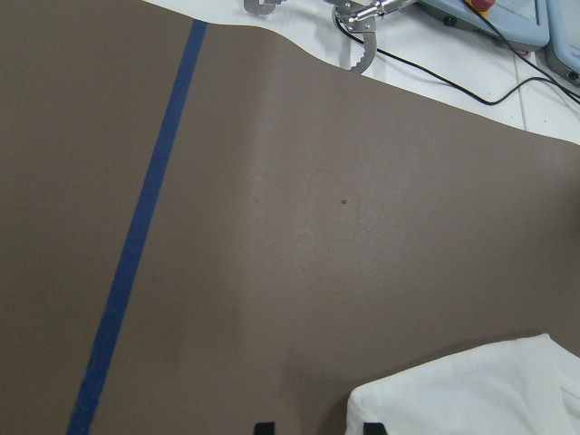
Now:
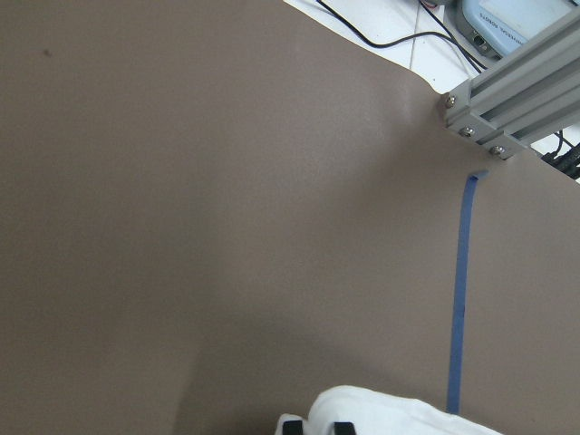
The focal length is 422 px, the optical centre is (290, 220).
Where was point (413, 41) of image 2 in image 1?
[519, 90]
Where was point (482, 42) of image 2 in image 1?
[576, 76]
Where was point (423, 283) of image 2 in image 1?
out of view
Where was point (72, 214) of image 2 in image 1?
[399, 321]
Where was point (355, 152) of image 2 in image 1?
[551, 222]
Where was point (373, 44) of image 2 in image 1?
[490, 103]
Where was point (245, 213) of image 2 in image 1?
[498, 294]
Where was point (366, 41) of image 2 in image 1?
[484, 102]
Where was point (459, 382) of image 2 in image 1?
out of view
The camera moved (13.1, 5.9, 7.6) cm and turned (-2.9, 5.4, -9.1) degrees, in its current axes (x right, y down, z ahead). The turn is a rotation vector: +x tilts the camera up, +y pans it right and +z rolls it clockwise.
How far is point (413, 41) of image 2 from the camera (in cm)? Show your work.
Same point in image 1: (519, 90)
Lens distortion: small
With the camera's turn undone = (519, 90) rotated by (2.9, -5.4, 9.1) degrees = (491, 107)
Disparity in x = 491 - 413 = 78 px
Pixels from centre = 491 - 290 = 201 px
Depth = (focal length * move right - pixels from centre * move ahead) / disparity = (422 * 13.1 - 201 * 7.6) / 78 = (5528.2 - 1527.6) / 78 = 4000.6 / 78 = 51.3 cm
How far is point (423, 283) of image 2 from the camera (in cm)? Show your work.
Same point in image 1: out of view, so can't triangulate
Depth ≈ 27.1 cm
